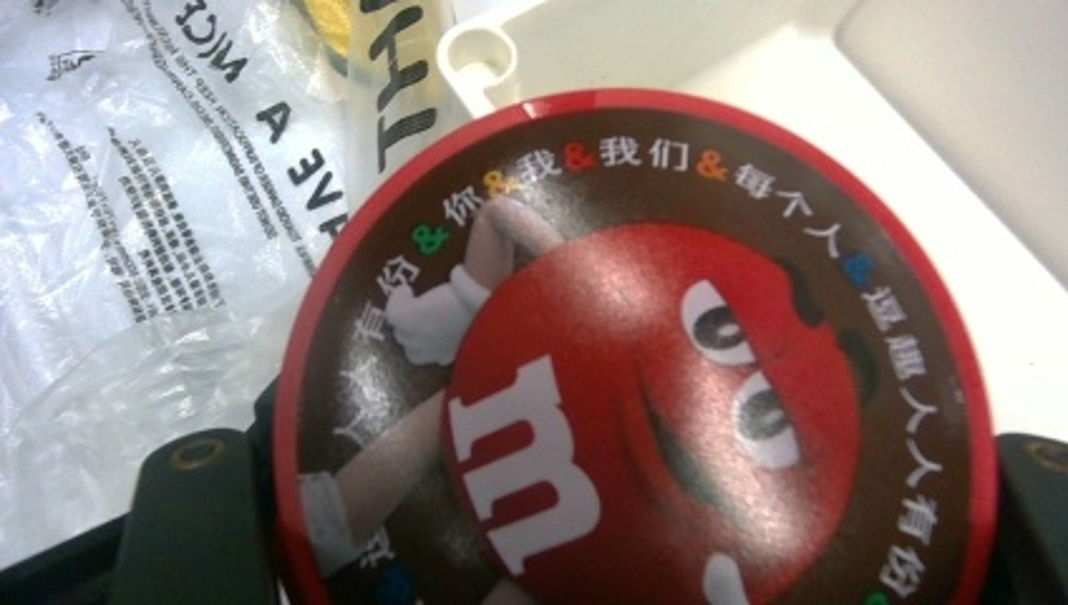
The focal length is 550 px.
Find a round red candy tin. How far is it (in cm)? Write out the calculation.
Location: (633, 402)
Endpoints: (290, 347), (968, 347)
Span in the image = 968 − 290 = 678 px
Real span ≈ 8.0 cm
Depth = focal length × real span / span in the image = 550 × 8.0 / 678 = 6.5 cm
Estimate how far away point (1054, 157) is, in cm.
19.2
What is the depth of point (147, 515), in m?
0.058
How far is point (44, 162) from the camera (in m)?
0.192
